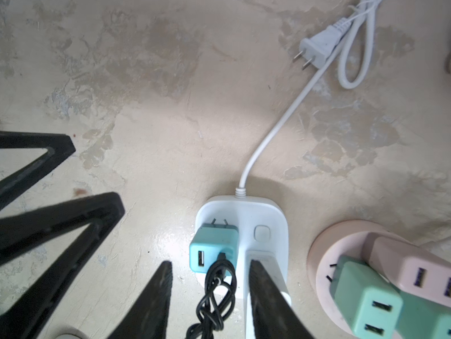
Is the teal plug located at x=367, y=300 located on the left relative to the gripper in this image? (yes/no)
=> no
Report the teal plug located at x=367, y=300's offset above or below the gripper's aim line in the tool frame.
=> down by 2.3 inches
